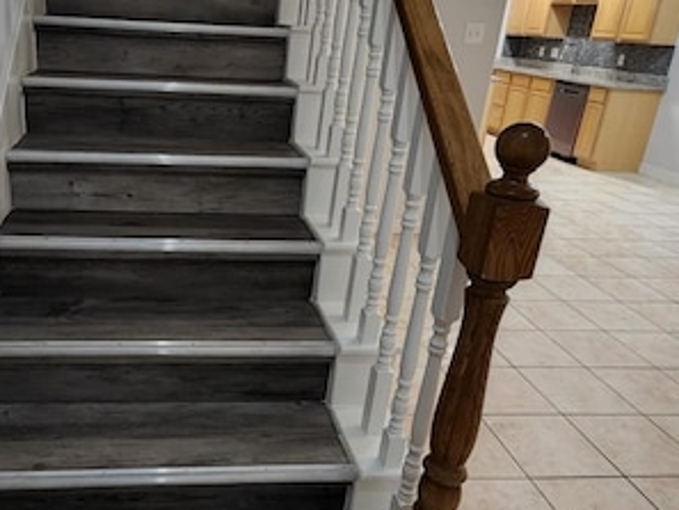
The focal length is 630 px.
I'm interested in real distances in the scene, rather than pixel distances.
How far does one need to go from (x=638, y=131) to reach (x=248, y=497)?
23.4ft

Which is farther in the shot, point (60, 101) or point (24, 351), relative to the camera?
point (60, 101)

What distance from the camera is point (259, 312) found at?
5.78ft

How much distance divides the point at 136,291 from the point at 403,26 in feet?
3.20

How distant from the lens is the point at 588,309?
3.75m

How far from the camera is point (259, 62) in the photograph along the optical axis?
2224 millimetres

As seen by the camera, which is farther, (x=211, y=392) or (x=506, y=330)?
(x=506, y=330)

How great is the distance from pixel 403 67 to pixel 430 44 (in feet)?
0.54

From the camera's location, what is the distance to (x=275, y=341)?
5.34 feet

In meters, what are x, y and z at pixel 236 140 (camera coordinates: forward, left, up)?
(2.10, 0.36, 0.39)

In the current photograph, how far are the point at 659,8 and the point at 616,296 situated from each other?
439cm

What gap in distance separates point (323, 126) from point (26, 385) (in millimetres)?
1141

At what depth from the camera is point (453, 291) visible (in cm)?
125

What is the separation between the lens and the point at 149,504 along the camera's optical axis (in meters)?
1.42

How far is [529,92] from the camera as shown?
8.59m

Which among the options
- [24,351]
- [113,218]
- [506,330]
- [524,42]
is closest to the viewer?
[24,351]

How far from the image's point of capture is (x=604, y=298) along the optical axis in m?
3.94

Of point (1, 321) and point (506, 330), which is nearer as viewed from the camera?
point (1, 321)

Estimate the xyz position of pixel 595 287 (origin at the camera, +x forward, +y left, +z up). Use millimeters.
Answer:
(4107, -1429, -176)

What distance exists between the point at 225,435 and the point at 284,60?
1340mm

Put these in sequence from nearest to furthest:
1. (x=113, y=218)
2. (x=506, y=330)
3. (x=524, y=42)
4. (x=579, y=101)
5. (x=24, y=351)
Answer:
(x=24, y=351), (x=113, y=218), (x=506, y=330), (x=579, y=101), (x=524, y=42)

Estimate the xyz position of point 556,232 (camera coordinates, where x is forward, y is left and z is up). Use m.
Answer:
(5.13, -1.53, 0.18)

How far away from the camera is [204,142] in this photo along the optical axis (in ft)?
6.67
